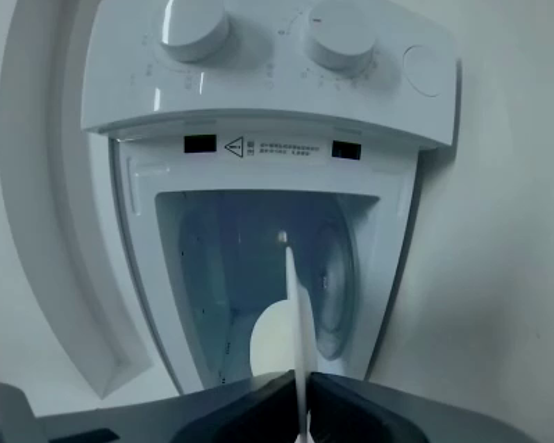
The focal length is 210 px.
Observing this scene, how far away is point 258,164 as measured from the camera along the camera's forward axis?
0.144m

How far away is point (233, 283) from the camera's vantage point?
436mm

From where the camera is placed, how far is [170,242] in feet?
0.541

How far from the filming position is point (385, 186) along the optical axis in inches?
6.17

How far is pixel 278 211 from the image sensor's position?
403mm

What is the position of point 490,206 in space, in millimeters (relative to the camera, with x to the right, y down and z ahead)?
(143, -19, 101)

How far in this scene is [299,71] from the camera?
0.105 metres

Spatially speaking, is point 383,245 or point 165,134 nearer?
point 165,134

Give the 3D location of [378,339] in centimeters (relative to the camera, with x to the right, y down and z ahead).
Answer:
(13.3, 15.5, 22.7)

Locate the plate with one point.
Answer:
[295,300]

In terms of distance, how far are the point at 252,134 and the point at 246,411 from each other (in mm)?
144

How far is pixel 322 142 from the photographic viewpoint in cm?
13.9

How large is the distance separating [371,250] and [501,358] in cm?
13.9

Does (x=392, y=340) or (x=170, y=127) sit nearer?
(x=170, y=127)

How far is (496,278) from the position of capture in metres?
0.089

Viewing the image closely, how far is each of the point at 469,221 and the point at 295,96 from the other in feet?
0.484

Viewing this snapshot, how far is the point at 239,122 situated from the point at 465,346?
0.721ft

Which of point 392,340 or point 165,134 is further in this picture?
point 392,340
